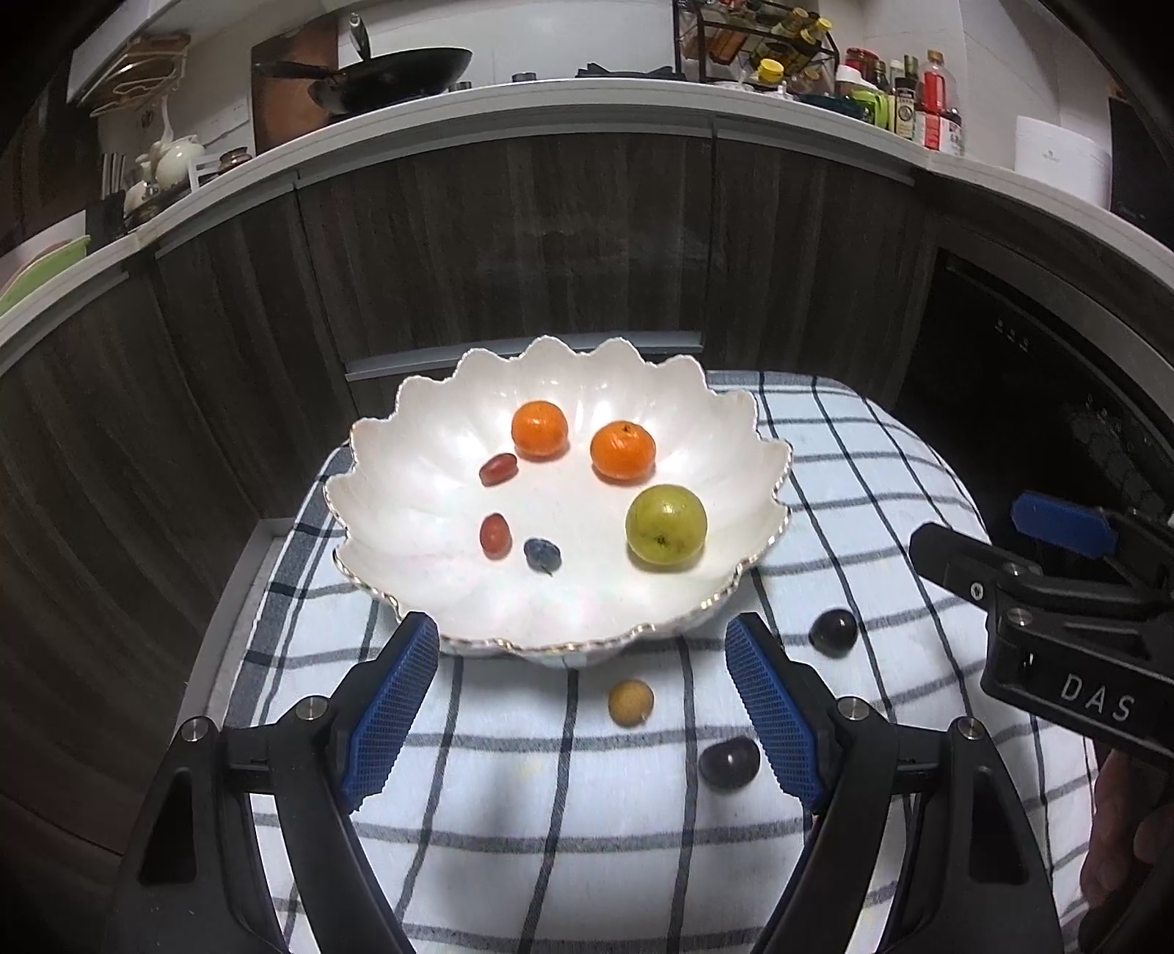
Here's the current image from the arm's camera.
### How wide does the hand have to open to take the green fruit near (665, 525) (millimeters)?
47mm

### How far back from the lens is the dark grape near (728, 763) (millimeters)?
170mm

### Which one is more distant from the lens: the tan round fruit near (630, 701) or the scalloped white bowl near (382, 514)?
the scalloped white bowl

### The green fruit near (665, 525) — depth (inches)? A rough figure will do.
10in

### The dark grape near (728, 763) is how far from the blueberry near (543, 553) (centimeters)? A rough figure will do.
15cm

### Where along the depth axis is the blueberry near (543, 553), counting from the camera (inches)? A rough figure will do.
10in

